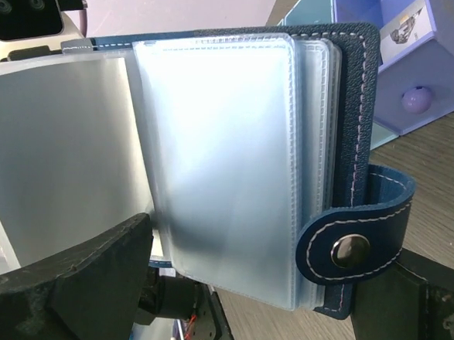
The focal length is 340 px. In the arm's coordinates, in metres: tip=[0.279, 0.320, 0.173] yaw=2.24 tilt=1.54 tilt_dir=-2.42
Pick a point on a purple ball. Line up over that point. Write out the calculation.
Purple ball: pixel (417, 98)
Spot straight below the gripper: (446, 286)
Gap right in the image ≈ 0.047 m, after correcting for the viewing angle (in raw pixels, the point is left of the landing spot)
Gap up in the image ≈ 0.107 m
Image right, in the arm's axes = (cos(yaw), sin(yaw)) = (cos(2.24), sin(2.24)) = (-0.620, 0.784)
Image up, in the arm's axes = (-sin(yaw), cos(yaw)) = (-0.784, -0.620)
Move = gap right · image right + gap up · image up = 0.047 · (-0.620, 0.784) + 0.107 · (-0.784, -0.620) = (-0.113, -0.029) m
New position = tip + move = (0.279, 0.320) + (-0.113, -0.029) = (0.166, 0.291) m
Length of the move = √((-0.113)² + (-0.029)²) = 0.117 m
Lined up before moving (within 0.02 m)? 0.117 ≥ 0.02, so no
